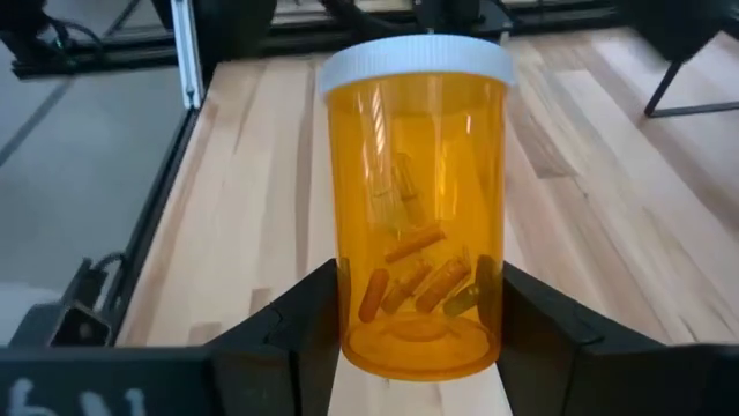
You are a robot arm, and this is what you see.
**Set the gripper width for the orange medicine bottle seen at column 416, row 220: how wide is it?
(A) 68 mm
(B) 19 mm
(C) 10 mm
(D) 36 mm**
(D)

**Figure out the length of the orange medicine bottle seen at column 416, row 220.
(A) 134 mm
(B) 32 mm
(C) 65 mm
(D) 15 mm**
(C)

